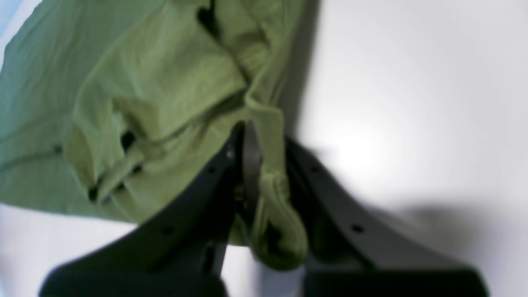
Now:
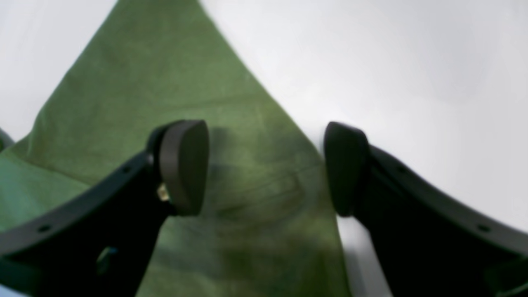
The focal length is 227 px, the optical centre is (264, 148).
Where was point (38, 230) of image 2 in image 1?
on the gripper
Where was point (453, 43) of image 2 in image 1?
out of view
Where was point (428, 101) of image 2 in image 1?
out of view
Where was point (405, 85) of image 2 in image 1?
out of view
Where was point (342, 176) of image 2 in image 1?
on the gripper
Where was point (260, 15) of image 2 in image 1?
out of view
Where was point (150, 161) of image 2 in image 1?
on the gripper
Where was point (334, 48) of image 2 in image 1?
out of view
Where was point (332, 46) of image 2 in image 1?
out of view
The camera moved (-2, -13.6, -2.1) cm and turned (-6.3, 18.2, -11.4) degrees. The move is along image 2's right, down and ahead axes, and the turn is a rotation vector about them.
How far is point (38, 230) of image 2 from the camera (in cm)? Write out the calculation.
In image 1: it moves with the camera, so can't triangulate
Depth: about 5.0 cm
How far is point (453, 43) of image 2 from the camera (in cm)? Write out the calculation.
In image 1: out of view, so can't triangulate
Depth: about 13.6 cm
